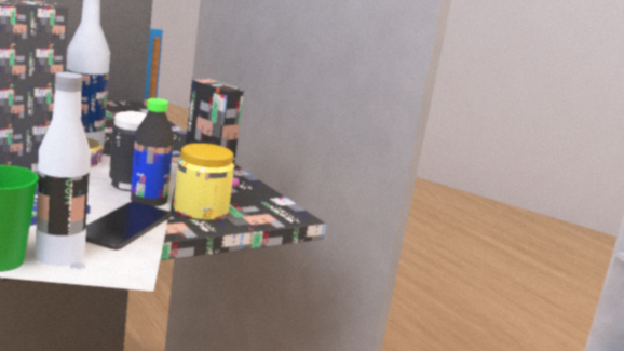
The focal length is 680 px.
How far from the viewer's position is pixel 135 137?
1026mm

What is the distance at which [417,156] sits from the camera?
115.1 cm

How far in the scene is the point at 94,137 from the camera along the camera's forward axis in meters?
1.243

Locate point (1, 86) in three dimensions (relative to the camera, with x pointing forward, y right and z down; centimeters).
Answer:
(99.8, -46.9, -13.4)

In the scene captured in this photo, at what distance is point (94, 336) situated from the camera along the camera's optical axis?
1.849 meters

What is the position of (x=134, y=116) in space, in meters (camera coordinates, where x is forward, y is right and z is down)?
(1.088, -0.288, -0.096)

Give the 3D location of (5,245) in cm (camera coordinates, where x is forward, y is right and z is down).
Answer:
(76.9, -35.3, 8.1)

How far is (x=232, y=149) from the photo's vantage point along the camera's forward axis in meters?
1.187

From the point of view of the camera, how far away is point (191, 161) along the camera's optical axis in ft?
3.266

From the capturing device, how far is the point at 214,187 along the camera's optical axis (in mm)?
1005

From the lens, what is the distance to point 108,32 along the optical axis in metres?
1.591

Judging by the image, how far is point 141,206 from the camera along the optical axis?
1.017m

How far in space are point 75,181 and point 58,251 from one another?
0.294 ft

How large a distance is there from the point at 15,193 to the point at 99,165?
0.443 m
